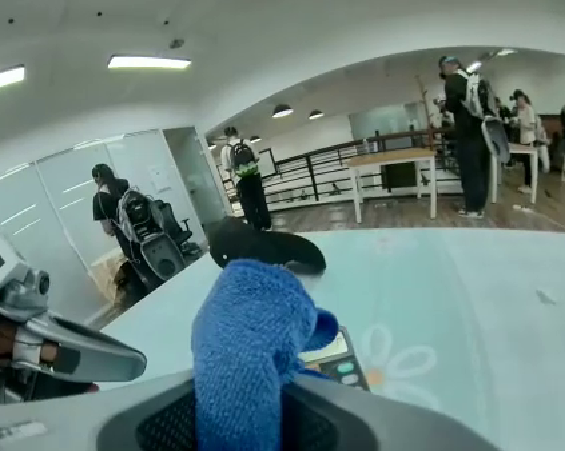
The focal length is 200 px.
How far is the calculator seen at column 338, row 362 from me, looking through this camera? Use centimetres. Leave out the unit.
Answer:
17.7
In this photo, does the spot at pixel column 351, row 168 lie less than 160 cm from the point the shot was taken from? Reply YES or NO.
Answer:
NO.
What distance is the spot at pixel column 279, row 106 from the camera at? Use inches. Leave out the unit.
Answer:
182.4
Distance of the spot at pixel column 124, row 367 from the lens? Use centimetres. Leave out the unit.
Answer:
10.2
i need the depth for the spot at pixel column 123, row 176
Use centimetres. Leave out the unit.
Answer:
254.8
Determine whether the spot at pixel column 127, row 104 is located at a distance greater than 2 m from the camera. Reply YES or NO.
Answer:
YES.
